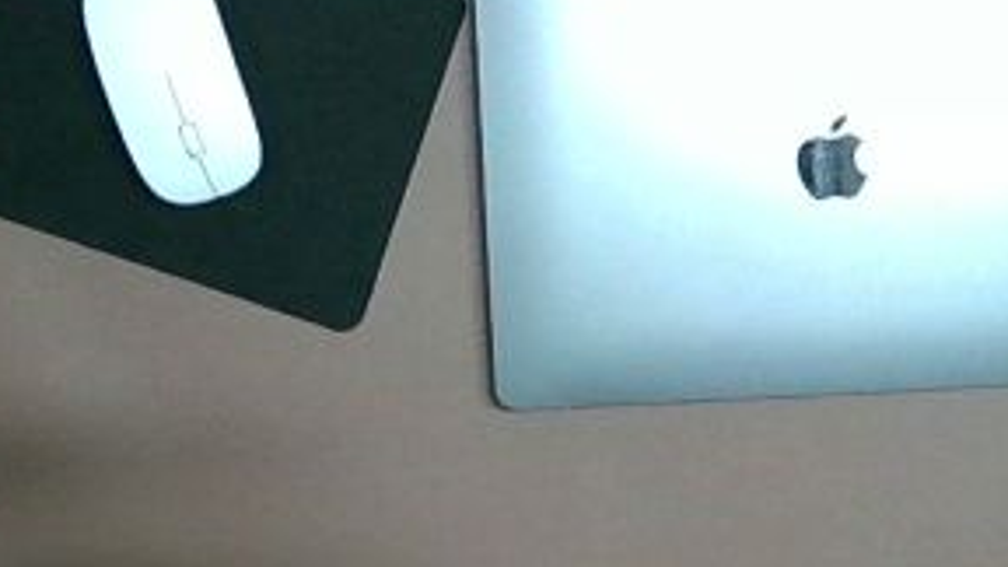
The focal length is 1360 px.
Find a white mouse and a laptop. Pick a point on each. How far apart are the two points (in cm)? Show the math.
White mouse: at (159, 43), depth: about 58.5 cm
Laptop: at (803, 152), depth: about 59.7 cm
Difference in the image plane: about 28.4 cm
Depth difference = 59.7 - 58.5 = 1.2 cm
Straight-line distance = sqrt(difference in the image plane^2 + depth difference^2) = sqrt(28.4^2 + 1.2^2) = 28.4 cm
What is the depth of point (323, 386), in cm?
61.6
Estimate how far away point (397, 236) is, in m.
0.611
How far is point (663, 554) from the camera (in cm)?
61.9
